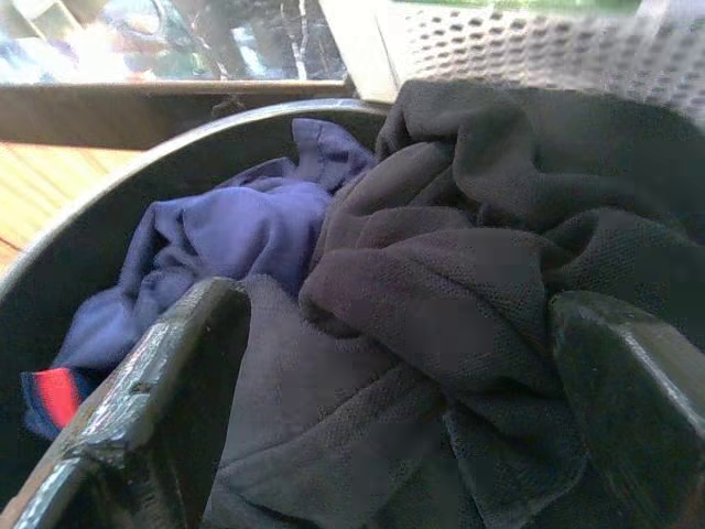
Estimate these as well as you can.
Operator: What is the distance between the camera and the round black basket at (99, 238) in mm? Digits only.
Robot: 254
Operator: How distant is the purple garment at (231, 238) from the dark grey-brown garment at (473, 298) in mm? Digits only.
Robot: 121
Operator: Would you say the dark grey-brown garment at (473, 298) or the purple garment at (231, 238) is farther from the camera?
Robot: purple garment
Operator: Tell me the distance from the camera to the surface at (104, 272). Measure in mm. Digits only.
Robot: 259
